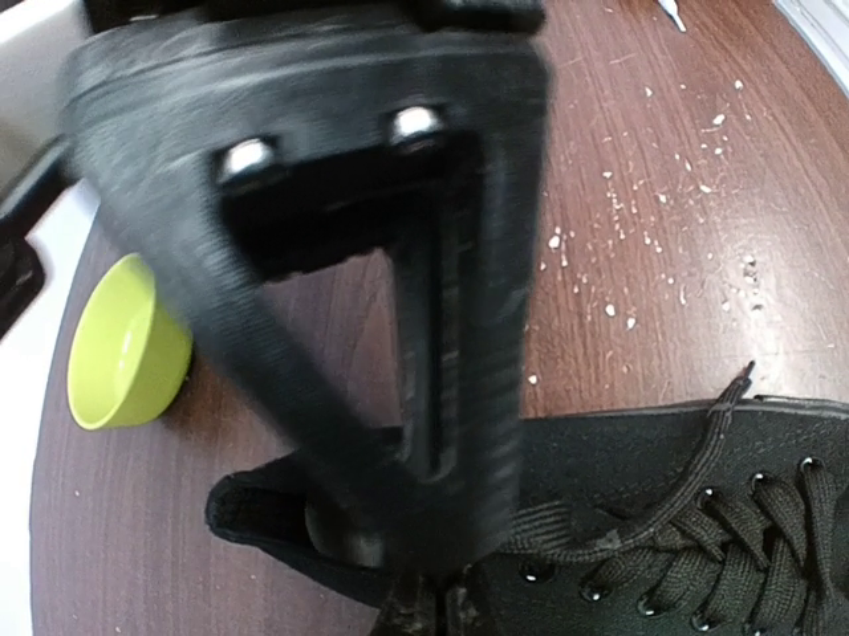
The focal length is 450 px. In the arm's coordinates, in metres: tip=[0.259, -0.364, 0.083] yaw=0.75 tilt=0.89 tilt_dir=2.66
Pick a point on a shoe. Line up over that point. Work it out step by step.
Shoe: pixel (685, 520)
Spot straight below the gripper: (514, 540)
Offset right in the image ≈ 0.057 m
Offset up in the image ≈ 0.006 m
Image right, in the arm's axes = (cos(yaw), sin(yaw)) = (cos(0.75), sin(0.75)) = (0.732, 0.682)
Image up, in the arm's axes = (-sin(yaw), cos(yaw)) = (-0.682, 0.732)
Move = offset right × image right + offset up × image up = 0.057 × (0.732, 0.682) + 0.006 × (-0.682, 0.732) = (0.038, 0.043) m
Target = tip + move = (0.259, -0.364) + (0.038, 0.043) = (0.297, -0.321) m
Length of the move = √(0.038² + 0.043²) = 0.057 m
Lined up before moving (within 0.02 m)? 0.057 ≥ 0.02, so no
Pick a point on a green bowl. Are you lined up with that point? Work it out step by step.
Green bowl: pixel (151, 341)
Spot straight below the gripper: (514, 540)
Offset right in the image ≈ -0.176 m
Offset up in the image ≈ 0.087 m
Image right, in the arm's axes = (cos(yaw), sin(yaw)) = (cos(0.75), sin(0.75)) = (0.732, 0.682)
Image up, in the arm's axes = (-sin(yaw), cos(yaw)) = (-0.682, 0.732)
Move = offset right × image right + offset up × image up = -0.176 × (0.732, 0.682) + 0.087 × (-0.682, 0.732) = (-0.188, -0.056) m
Target = tip + move = (0.259, -0.364) + (-0.188, -0.056) = (0.071, -0.420) m
Length of the move = √((-0.188)² + (-0.056)²) = 0.196 m
Lined up (within 0.02 m)? 0.196 ≥ 0.02, so no
